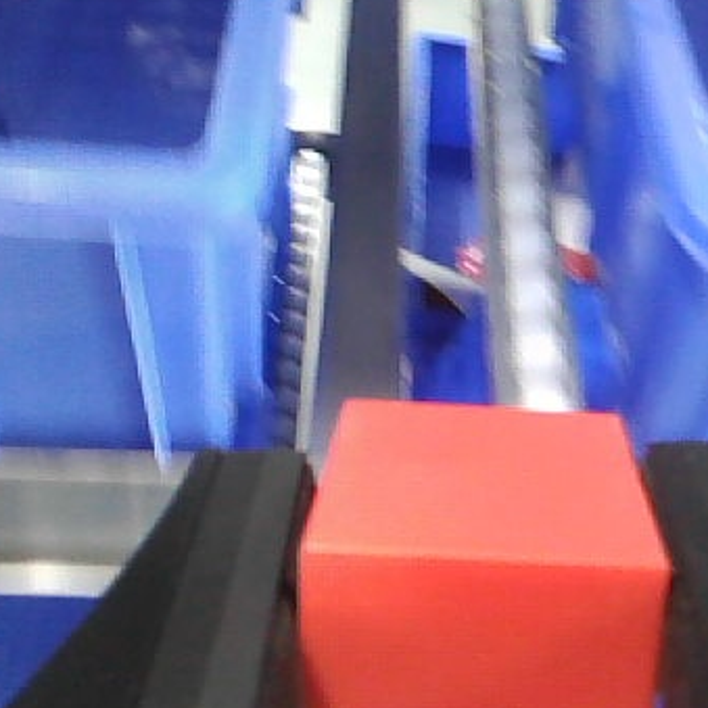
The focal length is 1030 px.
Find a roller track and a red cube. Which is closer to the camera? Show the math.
Roller track: at (506, 184), depth: about 61.4 cm
Red cube: at (485, 592), depth: about 9.4 cm
Depths: 9.4 < 61.4
Answer: red cube
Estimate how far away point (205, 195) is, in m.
0.325
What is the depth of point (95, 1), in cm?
67.8
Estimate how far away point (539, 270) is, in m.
0.551
